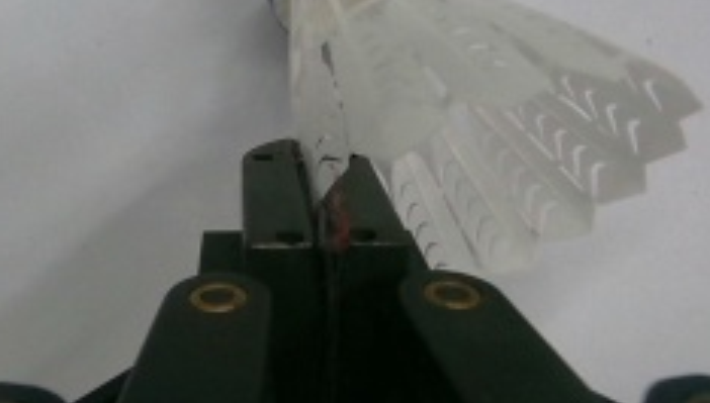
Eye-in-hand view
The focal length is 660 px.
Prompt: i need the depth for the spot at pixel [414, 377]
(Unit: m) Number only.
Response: 0.077

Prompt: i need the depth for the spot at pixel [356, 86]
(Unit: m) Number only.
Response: 0.119

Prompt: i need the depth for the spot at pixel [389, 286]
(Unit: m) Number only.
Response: 0.089

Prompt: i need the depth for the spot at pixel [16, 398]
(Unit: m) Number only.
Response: 0.060

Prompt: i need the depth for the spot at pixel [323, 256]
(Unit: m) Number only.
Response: 0.091

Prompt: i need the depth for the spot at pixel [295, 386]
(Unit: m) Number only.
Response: 0.090

